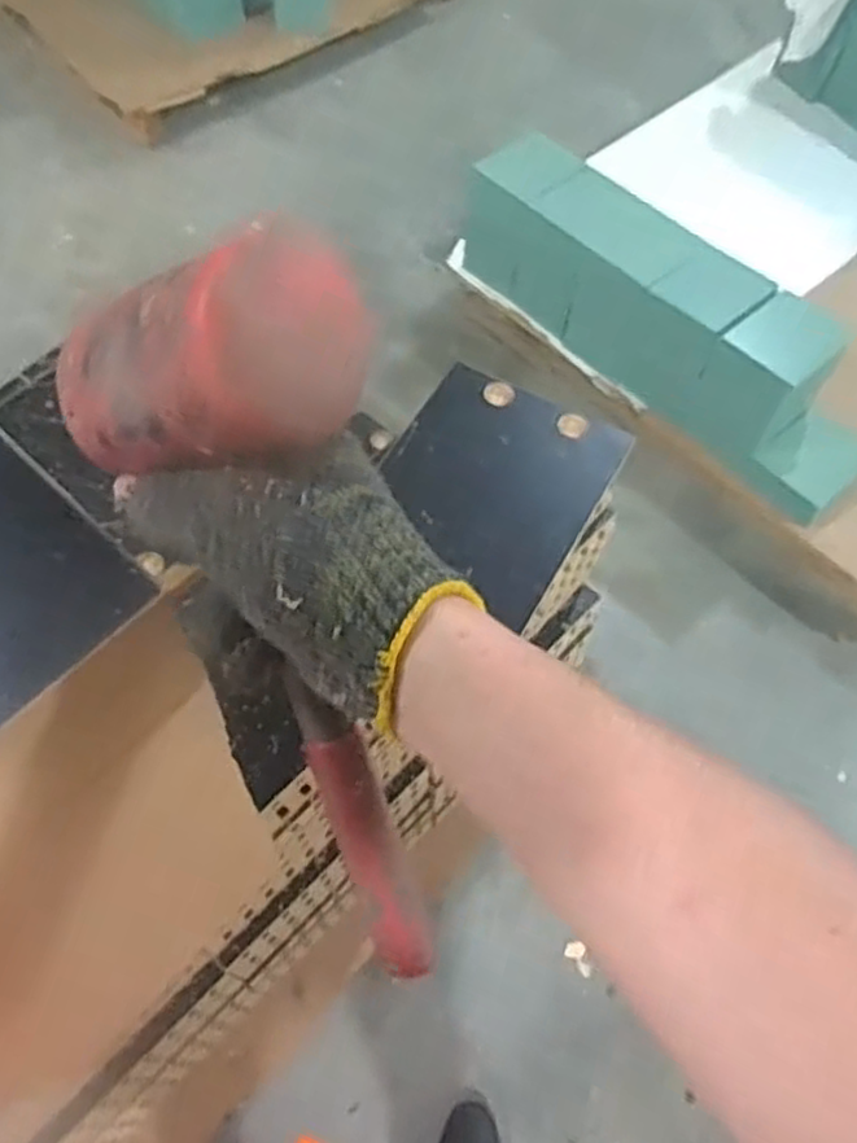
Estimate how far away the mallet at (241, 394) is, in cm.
31.8
